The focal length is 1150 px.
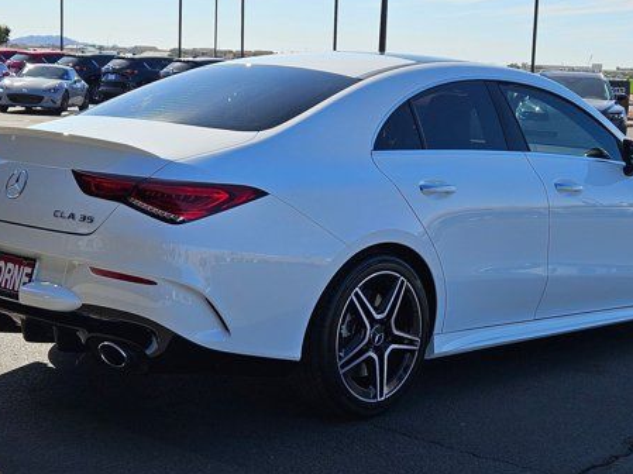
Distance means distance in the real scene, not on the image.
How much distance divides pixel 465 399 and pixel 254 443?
1212 millimetres

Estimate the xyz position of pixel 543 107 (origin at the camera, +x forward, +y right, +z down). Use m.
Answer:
(6.10, 1.20, -0.68)

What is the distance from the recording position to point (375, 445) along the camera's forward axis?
4650 mm

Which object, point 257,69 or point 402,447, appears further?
point 257,69

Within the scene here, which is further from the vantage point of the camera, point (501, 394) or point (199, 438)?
point (501, 394)

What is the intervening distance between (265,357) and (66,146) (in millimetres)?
1155

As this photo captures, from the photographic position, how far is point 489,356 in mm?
6236

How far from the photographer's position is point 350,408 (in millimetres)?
4857

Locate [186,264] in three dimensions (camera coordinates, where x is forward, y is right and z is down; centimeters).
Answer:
(427, -48, 10)

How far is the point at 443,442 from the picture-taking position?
4713 millimetres

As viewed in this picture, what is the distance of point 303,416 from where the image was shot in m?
4.99

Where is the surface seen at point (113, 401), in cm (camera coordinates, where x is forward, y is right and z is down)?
(506, -89, 72)

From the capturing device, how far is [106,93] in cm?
3721

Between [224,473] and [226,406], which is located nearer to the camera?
[224,473]

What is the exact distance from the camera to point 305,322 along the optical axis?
460 centimetres

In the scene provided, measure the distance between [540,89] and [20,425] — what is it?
10.5 feet

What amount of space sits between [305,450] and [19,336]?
2282 millimetres

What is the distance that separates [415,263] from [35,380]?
5.98 ft

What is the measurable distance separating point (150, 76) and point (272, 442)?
33981 mm

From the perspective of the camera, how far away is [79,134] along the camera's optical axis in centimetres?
470

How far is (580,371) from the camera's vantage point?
597 cm
